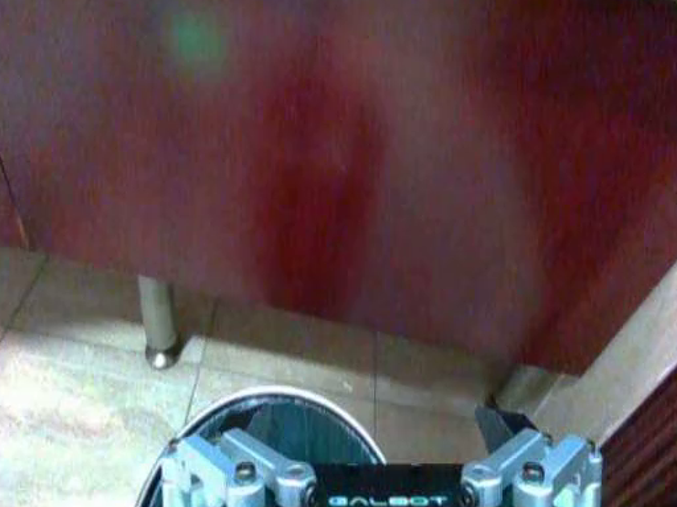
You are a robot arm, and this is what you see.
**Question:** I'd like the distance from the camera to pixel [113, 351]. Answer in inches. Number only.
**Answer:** 27.3

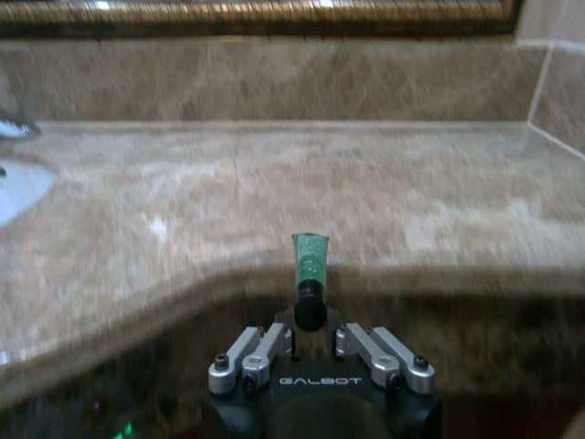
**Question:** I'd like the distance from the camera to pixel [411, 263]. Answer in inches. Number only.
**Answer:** 13.5

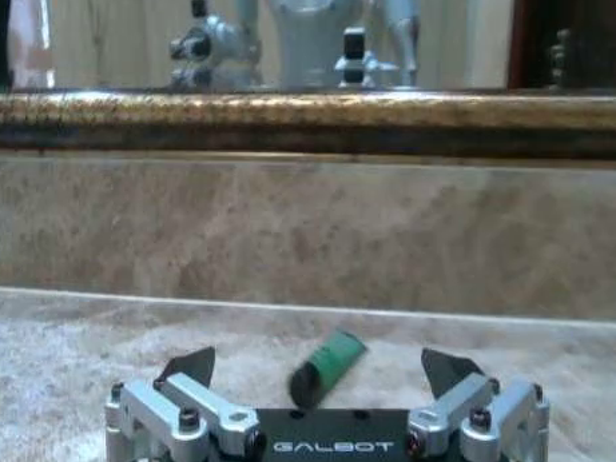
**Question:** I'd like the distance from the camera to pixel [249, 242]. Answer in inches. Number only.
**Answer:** 18.4

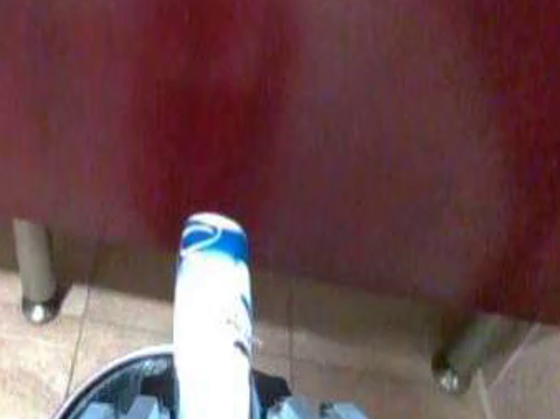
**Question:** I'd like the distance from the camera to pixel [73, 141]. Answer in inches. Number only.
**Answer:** 18.7

